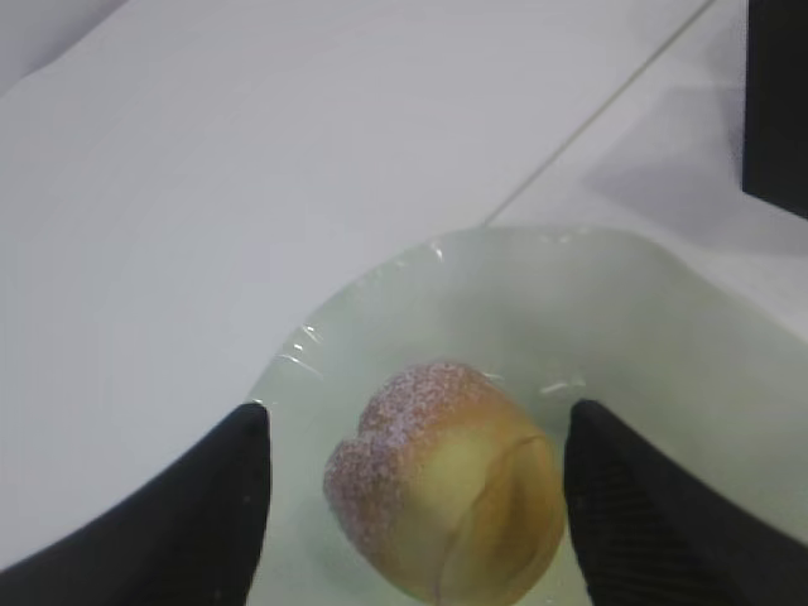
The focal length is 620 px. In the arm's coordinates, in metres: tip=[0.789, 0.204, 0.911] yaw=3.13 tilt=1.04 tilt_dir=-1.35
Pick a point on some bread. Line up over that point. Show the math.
Bread: at (445, 539)
Where the gripper would land: (553, 582)
Error right in the image ≈ 0.002 m
Error up in the image ≈ -0.015 m (measured in the arm's xy plane; from this camera angle, the point appears above the landing spot)
Image right, in the arm's axes = (cos(yaw), sin(yaw)) = (cos(3.13), sin(3.13)) = (-1.000, 0.012)
Image up, in the arm's axes = (-sin(yaw), cos(yaw)) = (-0.012, -1.000)
Move = error right * image right + error up * image up = 0.002 * (-1.000, 0.012) + (-0.015) * (-0.012, -1.000) = (-0.002, 0.015) m
Target = tip + move = (0.789, 0.204) + (-0.002, 0.015) = (0.787, 0.219) m
Distance to move = sqrt((-0.002)^2 + 0.015^2) = 0.015 m
Lined up already (within 0.02 m)? 0.015 < 0.02, so yes
